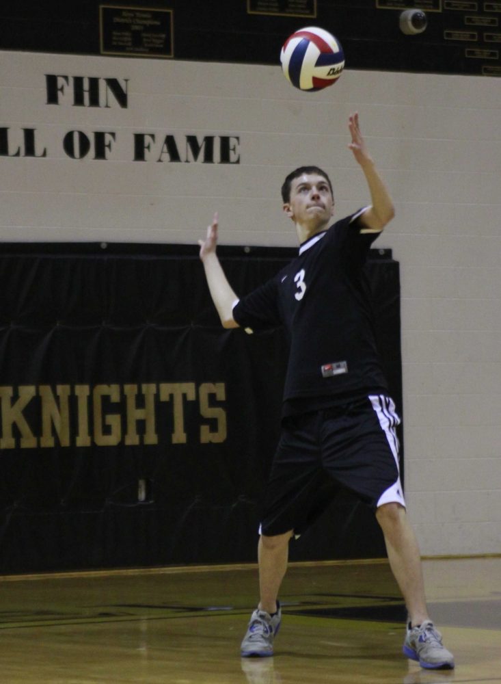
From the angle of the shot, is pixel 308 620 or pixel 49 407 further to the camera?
pixel 49 407

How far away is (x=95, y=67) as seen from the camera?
675 inches

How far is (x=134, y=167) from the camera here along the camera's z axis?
1731 centimetres

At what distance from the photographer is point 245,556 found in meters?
17.2

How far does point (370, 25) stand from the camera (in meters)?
18.4

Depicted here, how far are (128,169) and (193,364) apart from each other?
1517mm

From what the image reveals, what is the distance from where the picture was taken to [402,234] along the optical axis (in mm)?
18391

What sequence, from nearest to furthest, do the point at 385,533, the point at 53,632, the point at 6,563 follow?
the point at 385,533 < the point at 53,632 < the point at 6,563

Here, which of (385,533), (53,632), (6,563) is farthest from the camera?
(6,563)

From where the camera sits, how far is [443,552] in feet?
59.4

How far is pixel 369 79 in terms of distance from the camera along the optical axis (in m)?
18.4

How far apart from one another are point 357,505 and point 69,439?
2472mm

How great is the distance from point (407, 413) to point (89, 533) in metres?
2.93

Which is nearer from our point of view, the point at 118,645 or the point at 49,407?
the point at 118,645

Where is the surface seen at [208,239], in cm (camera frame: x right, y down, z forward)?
(-18, -43, 994)

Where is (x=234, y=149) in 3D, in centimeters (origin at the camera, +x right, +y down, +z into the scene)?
(-12, -146, 1775)

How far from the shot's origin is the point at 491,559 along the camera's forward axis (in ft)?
58.3

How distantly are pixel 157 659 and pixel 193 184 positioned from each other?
8.96 meters

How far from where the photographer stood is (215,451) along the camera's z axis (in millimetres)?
17266

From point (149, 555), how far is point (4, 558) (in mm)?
1136

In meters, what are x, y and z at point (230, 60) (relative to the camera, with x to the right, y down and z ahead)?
(-0.15, -2.14, 17.80)

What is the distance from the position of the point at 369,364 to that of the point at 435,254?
980 centimetres
